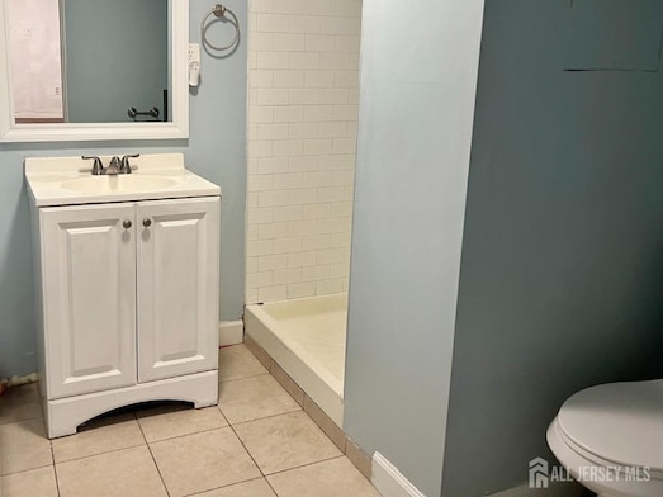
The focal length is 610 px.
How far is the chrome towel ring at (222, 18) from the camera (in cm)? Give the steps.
Endpoints: (219, 3), (219, 56)
Actual size ≈ 24.0 cm
Size in pixels = 56 - 3 = 53 px
Depth = focal length × actual size / size in pixels = 610 × 24.0 / 53 = 276.2 cm
